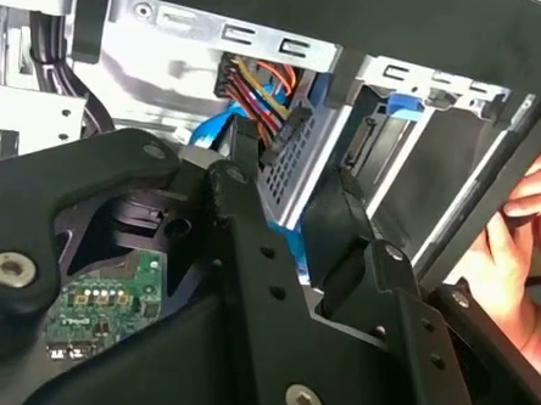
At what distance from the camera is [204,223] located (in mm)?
112

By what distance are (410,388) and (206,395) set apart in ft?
0.11

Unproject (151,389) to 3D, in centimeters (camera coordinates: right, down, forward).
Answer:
(-1.6, 2.5, 6.3)

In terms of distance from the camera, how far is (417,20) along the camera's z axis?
17.8 cm

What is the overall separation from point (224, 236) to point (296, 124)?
18.4 cm

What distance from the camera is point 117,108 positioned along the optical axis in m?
0.35

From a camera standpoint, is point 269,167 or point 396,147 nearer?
point 396,147

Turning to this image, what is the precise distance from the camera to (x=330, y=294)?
0.12m

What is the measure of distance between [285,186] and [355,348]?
19.3 cm

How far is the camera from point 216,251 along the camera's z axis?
98 millimetres

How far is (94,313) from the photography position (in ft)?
1.50

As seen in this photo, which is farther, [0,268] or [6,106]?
[6,106]

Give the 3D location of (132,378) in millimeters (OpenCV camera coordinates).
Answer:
(-18, 23, 63)

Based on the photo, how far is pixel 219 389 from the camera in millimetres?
68

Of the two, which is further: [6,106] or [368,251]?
[6,106]

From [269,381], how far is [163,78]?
1.032 ft

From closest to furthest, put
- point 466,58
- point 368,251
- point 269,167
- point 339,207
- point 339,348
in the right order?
1. point 339,348
2. point 368,251
3. point 339,207
4. point 466,58
5. point 269,167

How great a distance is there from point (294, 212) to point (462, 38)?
0.12 metres

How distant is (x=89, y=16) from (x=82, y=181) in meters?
0.08

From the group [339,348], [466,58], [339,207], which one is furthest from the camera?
[466,58]

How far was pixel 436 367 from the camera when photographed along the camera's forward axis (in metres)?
0.08

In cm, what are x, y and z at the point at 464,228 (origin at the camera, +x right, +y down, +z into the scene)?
(10.7, 1.4, 27.1)

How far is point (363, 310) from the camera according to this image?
0.347ft
